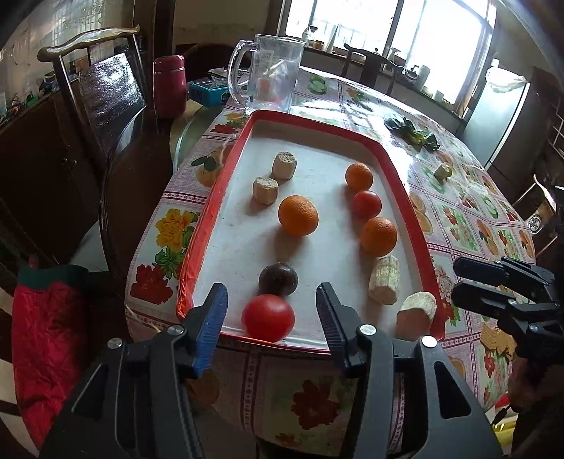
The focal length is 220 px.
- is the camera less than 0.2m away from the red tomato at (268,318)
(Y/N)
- Y
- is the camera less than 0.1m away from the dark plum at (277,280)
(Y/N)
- N
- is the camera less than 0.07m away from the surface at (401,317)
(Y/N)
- N
